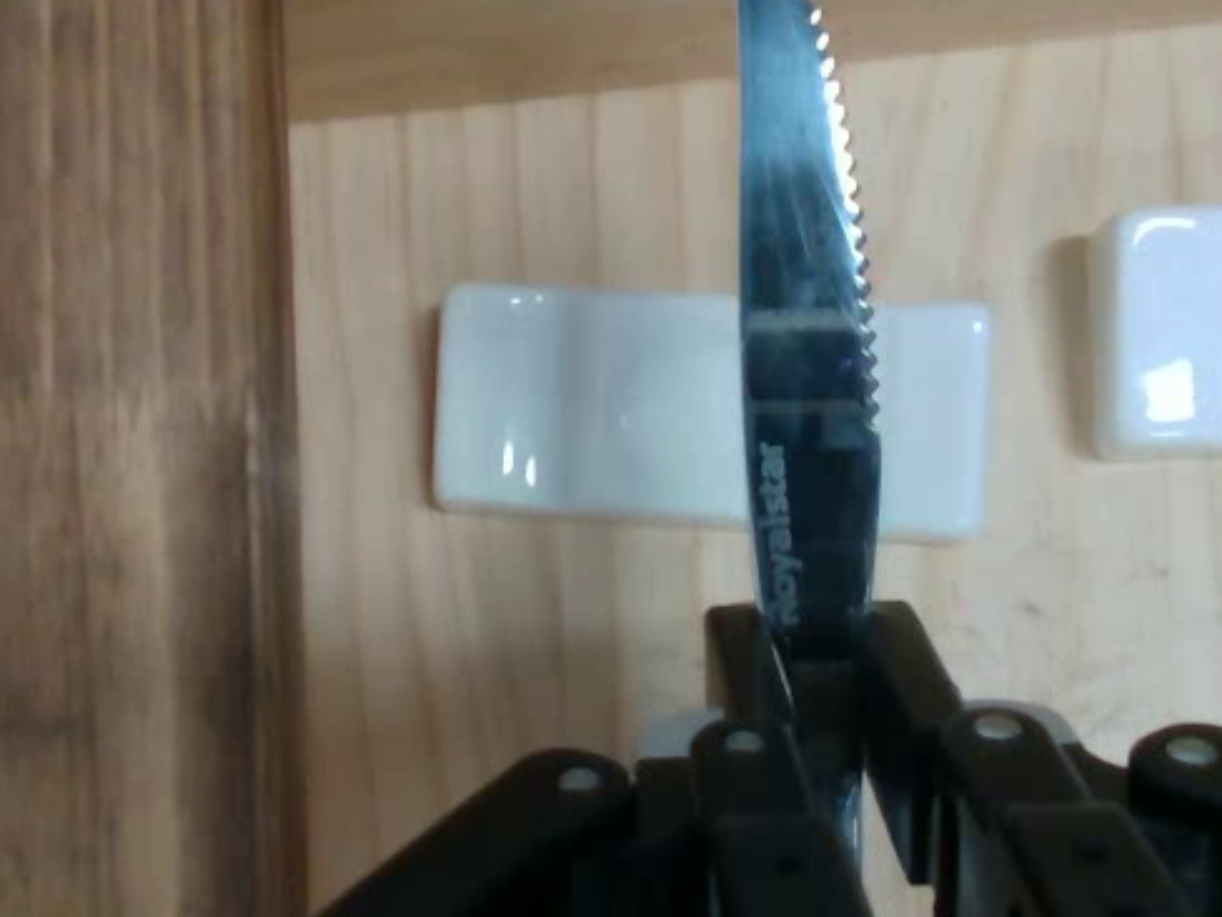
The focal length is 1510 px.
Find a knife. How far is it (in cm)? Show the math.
Position in the image: (805, 392)
Edges: (742, 290), (865, 284)
Span in pixels = √((865 − 742)² + (290 − 284)²) = 123 px
Real span ≈ 1.4 cm
Distance = focal length × real span / span in pixels = 1510 × 1.4 / 123 = 17.2 cm
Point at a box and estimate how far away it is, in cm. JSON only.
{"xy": [8, 519], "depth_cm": 20.2}
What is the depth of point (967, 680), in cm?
28.4
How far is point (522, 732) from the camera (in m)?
0.296
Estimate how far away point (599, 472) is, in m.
0.284
